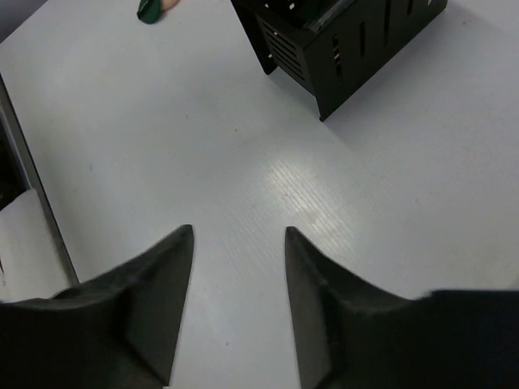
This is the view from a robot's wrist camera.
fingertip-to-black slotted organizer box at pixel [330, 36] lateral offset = Right: 7.1 cm
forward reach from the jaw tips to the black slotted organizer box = 19.7 cm
